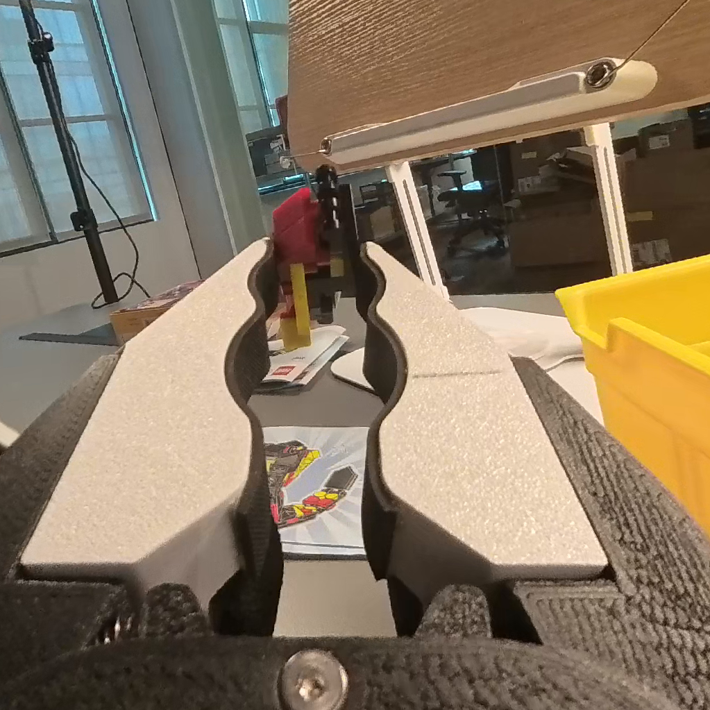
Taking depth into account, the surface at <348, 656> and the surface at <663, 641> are 33 mm apart.
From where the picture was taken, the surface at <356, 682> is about 54 mm away.
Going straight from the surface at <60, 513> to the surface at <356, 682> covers 41 mm.
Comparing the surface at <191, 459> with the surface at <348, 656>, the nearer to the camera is the surface at <348, 656>.
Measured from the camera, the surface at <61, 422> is 81 mm away.
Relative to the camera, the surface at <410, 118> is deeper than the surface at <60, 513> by 252 mm.
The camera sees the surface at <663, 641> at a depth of 63 mm.
